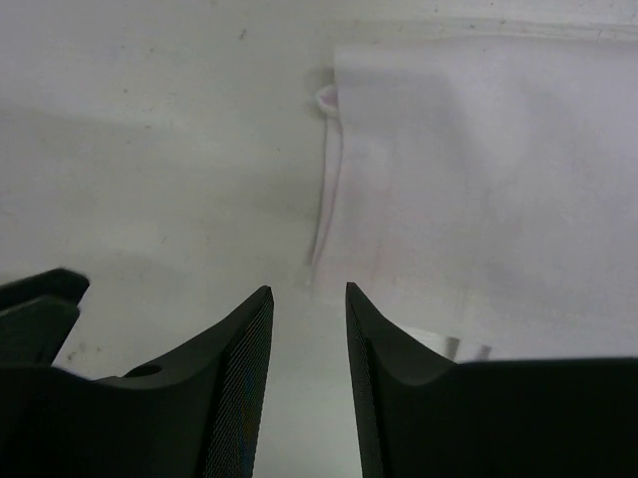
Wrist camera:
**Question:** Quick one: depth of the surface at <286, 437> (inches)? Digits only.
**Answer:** 10

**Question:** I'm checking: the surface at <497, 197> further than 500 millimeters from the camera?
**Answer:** no

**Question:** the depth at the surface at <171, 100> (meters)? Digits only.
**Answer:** 0.23

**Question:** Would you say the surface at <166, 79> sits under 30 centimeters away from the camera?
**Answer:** yes

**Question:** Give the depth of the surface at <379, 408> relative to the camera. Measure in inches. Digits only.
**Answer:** 3

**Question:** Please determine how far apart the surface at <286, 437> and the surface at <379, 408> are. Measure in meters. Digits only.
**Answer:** 0.22

